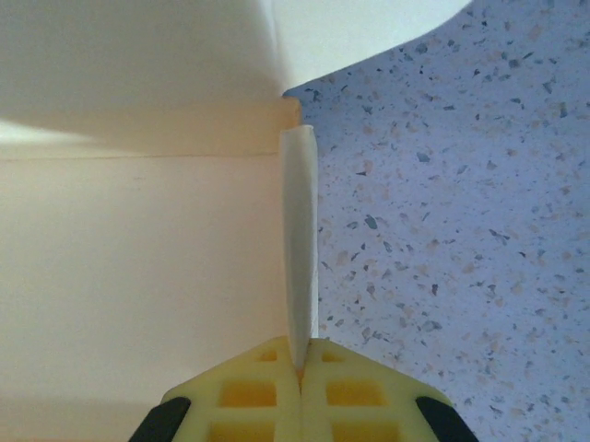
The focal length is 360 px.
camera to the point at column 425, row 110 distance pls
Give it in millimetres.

115 mm.

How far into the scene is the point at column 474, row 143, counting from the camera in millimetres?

114 mm.

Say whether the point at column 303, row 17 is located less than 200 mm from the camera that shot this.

Yes.

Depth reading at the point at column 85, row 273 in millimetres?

122 mm.

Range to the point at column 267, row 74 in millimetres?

114 mm.

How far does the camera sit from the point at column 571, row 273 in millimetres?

112 mm.

